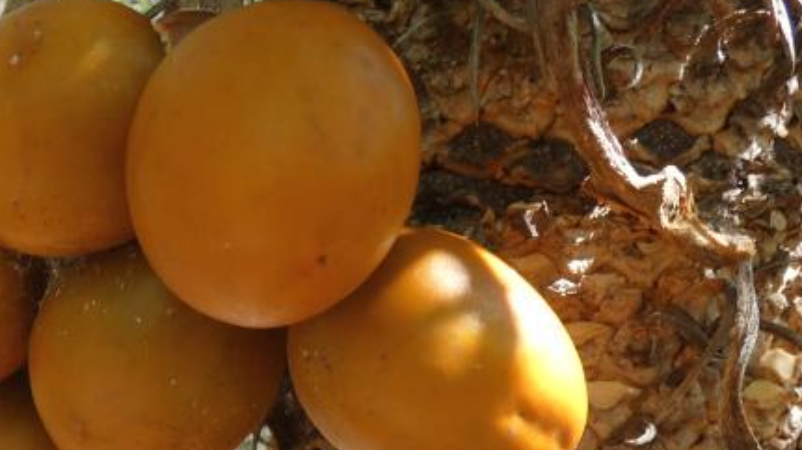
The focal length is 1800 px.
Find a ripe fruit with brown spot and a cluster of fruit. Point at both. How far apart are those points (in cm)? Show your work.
Ripe fruit with brown spot: at (272, 162), depth ≈ 20.4 cm
Cluster of fruit: at (183, 276), depth ≈ 21.0 cm
Difference in the image plane ≈ 1.7 cm
Depth difference = 21.0 - 20.4 = 0.6 cm
Straight-line distance = √(difference in the image plane² + depth difference²) = √(1.7² + 0.6²) = 1.8 cm
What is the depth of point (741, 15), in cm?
25.3
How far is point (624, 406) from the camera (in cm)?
25.0
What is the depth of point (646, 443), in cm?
24.9
